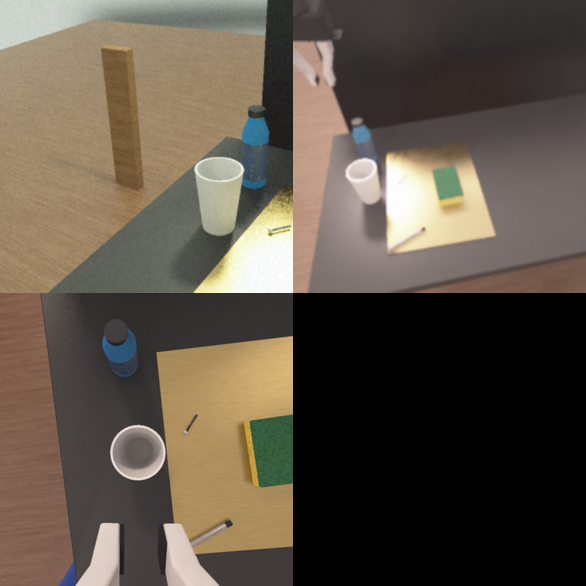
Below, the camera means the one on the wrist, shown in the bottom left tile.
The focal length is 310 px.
| the spot at pixel column 203, row 330 distance to camera (centimeters) | 53.8 |
| camera-to-spot at pixel column 130, row 331 distance (centimeters) | 42.0 |
| distance the bottle @ column 120, row 348 to the spot at pixel column 259, row 568 (centimeters) | 42.9 |
| line length the pen @ column 211, row 533 to the cup @ column 138, row 452 (centimeters) | 18.3 |
| the cup @ column 138, row 452 camera distance (centimeters) | 53.1 |
| Euclidean distance the sponge @ column 274, row 451 to the bolt @ column 190, row 424 (centimeters) | 13.7 |
